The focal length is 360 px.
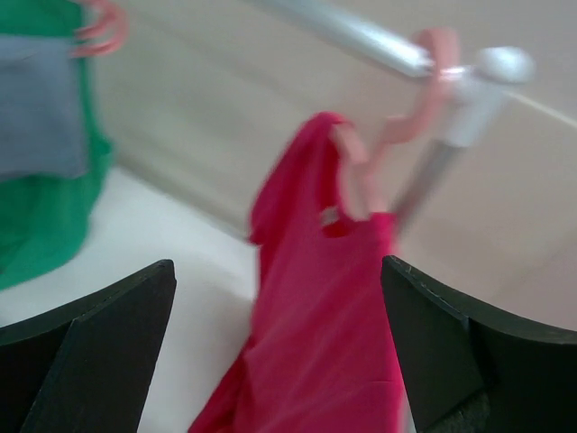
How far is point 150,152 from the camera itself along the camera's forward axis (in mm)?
865

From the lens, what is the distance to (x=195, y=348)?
2.161 feet

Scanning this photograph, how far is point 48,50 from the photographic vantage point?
1.575 feet

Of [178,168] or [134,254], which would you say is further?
[178,168]

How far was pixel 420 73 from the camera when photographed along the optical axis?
0.222 metres

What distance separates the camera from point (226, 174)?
81.9cm

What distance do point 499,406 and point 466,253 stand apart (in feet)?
2.375

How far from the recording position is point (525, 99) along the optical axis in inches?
21.07

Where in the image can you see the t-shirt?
(325, 344)

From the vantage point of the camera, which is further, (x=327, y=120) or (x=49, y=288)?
(x=49, y=288)

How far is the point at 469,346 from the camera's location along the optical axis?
0.247 feet

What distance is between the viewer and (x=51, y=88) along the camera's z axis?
49.6 cm

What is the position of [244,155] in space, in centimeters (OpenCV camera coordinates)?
(-9.8, -13.7, 77.1)

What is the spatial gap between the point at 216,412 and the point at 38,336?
23.77 inches

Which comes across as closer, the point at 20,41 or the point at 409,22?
the point at 20,41

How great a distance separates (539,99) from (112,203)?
34.01 inches

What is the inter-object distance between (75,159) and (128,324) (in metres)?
0.570

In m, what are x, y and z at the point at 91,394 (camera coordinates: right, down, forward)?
(-0.049, 0.043, 0.086)
